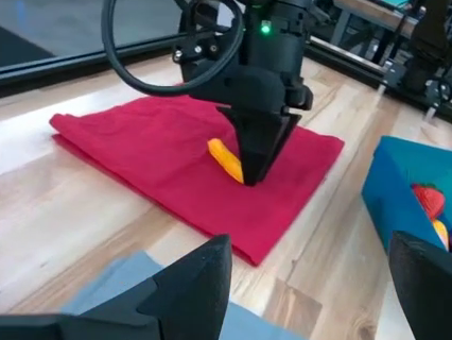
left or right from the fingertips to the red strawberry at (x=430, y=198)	right
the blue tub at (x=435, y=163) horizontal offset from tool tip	0.174 m right
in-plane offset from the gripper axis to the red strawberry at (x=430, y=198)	0.152 m right, 0.080 m down
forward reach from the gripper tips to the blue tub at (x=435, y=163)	0.291 m
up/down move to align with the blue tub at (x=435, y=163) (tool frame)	0.055 m down
